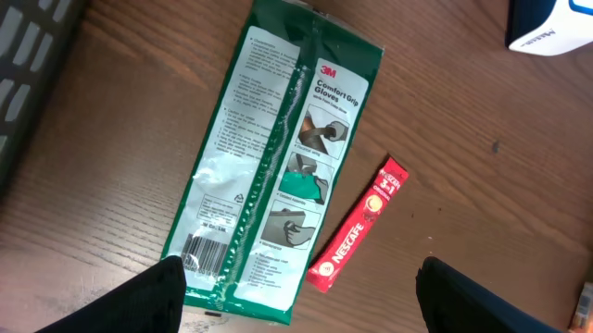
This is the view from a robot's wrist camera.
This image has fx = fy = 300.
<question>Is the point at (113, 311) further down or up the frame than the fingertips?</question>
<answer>In the frame, the point at (113, 311) appears further down.</answer>
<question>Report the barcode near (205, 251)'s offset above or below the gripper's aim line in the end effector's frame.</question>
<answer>For the arm to point straight at the barcode near (205, 251), its up/down shift in the gripper frame is 113mm down.</answer>
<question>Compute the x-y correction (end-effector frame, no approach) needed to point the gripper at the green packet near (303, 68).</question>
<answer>The gripper is lined up with the green packet once it moves 4mm to the right and 31mm up.</answer>
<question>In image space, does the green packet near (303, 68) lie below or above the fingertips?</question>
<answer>In the photo, the green packet near (303, 68) is above the fingertips.</answer>
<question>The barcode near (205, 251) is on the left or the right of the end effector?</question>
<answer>Horizontally, the barcode near (205, 251) is offset from the gripper to the left.</answer>
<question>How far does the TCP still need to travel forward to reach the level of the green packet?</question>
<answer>The approach-axis offset between the TCP and the green packet is 223mm.</answer>
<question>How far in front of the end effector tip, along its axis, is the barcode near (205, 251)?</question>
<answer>The forward distance from the fingertips along the gripper's pointing direction to the barcode near (205, 251) is 137mm.</answer>
